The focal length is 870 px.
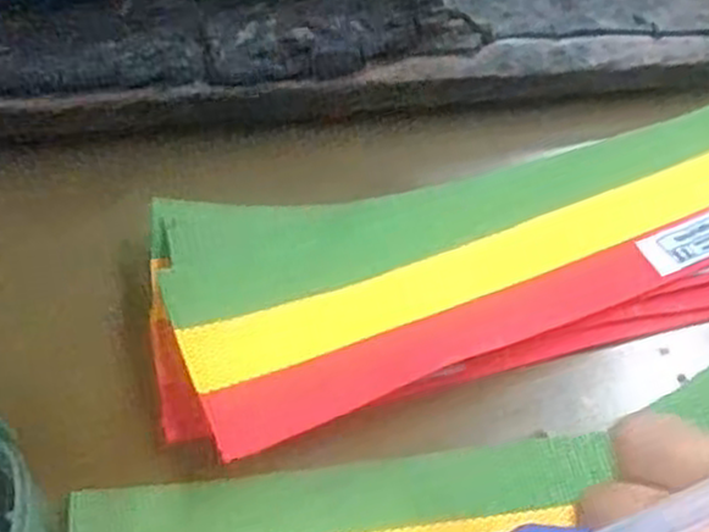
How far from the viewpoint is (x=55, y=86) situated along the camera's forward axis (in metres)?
0.40

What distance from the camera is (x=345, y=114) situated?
40.0cm

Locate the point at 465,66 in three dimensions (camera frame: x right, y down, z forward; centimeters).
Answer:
(5.3, -9.5, 40.8)

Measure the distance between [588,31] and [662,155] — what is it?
0.255 feet

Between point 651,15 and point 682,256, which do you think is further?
point 651,15

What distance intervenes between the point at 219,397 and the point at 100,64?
172mm

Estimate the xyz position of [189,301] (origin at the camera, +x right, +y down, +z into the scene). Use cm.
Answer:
(-6.2, 1.3, 33.9)

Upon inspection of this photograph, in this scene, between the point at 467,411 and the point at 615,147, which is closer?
the point at 467,411

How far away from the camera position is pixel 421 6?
40.6 cm

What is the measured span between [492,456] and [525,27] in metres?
0.22

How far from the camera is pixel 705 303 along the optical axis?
0.36 metres

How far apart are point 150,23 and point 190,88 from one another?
3.5 cm

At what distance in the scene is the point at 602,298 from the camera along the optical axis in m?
0.35

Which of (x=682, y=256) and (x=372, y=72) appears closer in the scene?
(x=682, y=256)

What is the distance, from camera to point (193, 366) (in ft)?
1.06

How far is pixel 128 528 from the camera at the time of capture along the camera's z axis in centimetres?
31.7

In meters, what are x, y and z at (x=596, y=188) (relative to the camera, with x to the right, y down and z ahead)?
(0.110, -0.035, 0.389)

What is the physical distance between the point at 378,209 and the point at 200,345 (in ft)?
0.36

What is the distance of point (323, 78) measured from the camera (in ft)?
1.30

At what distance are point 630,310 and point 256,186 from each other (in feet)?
0.57

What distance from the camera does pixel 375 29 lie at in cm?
40.0
